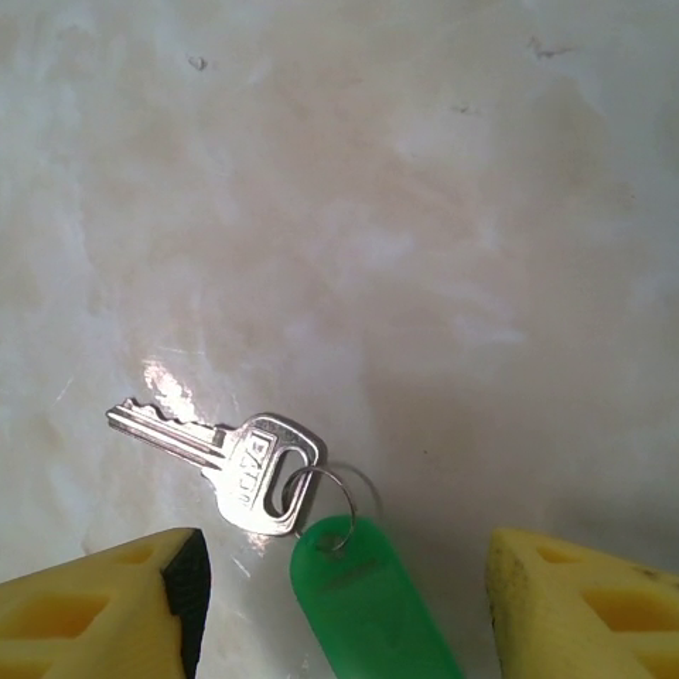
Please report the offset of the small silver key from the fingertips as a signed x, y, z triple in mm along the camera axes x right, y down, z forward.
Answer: (-23, -10, 29)
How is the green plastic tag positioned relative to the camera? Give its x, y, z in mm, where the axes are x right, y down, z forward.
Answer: (3, 50, 108)
